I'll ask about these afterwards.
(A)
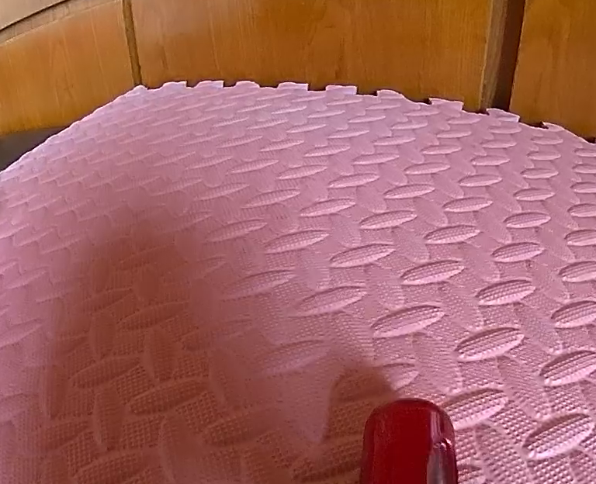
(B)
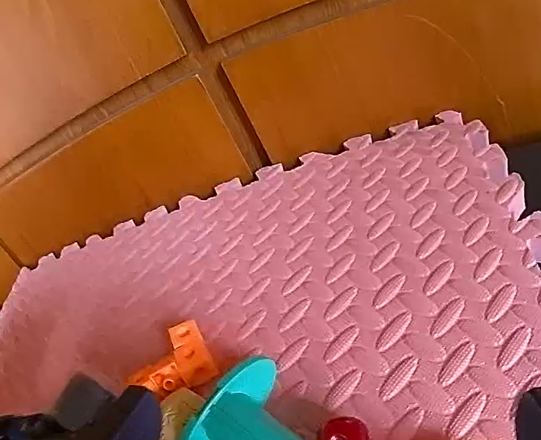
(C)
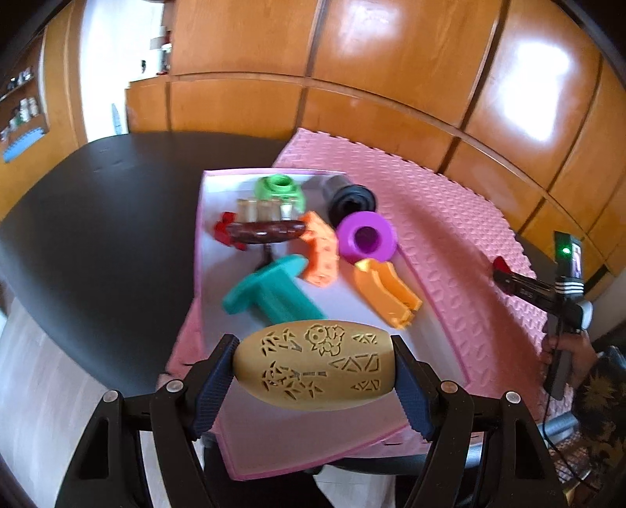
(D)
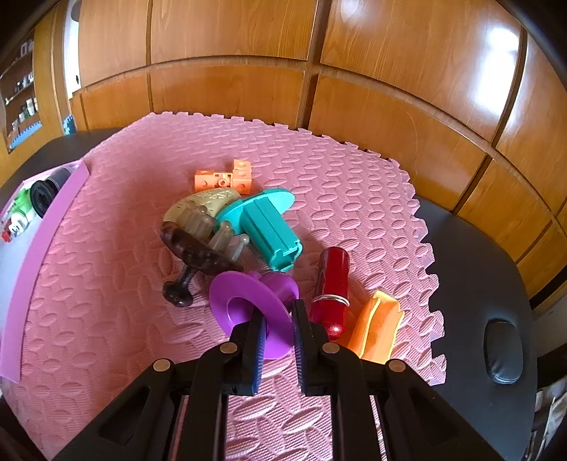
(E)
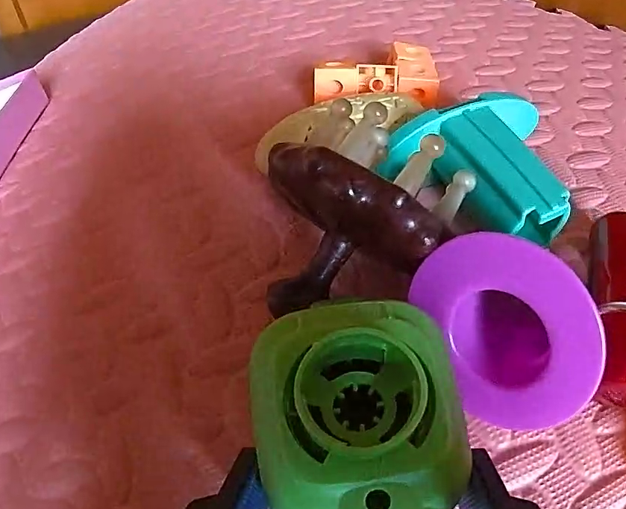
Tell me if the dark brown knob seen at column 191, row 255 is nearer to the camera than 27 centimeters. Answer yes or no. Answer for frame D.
yes
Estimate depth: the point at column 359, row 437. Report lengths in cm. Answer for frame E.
The z-distance from the camera to the point at column 359, row 437 is 9 centimeters.
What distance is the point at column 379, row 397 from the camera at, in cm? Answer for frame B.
Measured from the camera, the point at column 379, row 397 is 22 centimeters away.
